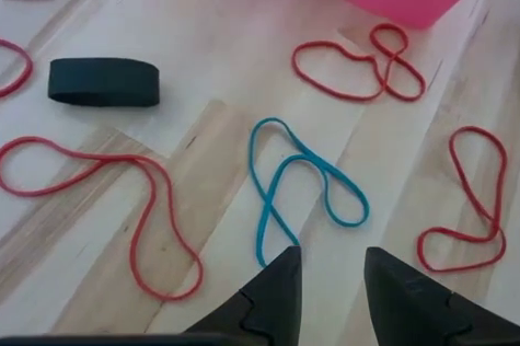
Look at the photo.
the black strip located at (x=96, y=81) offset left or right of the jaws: 12.0 centimetres to the left
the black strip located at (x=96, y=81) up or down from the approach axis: up
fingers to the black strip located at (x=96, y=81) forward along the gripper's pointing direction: 10.1 centimetres
